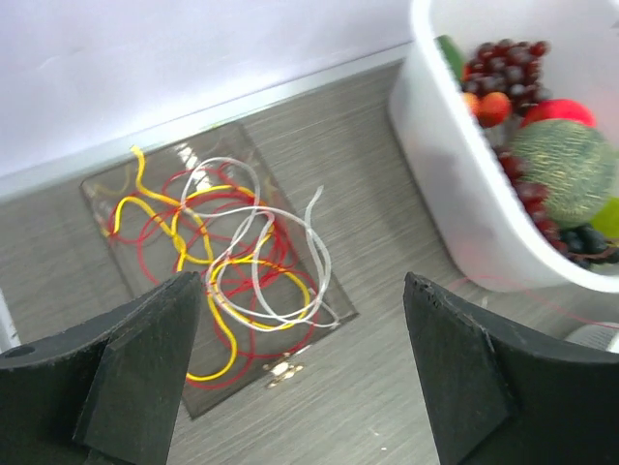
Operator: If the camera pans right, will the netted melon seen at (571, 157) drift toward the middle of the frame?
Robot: Yes
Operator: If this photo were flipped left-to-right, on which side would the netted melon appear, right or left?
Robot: Left
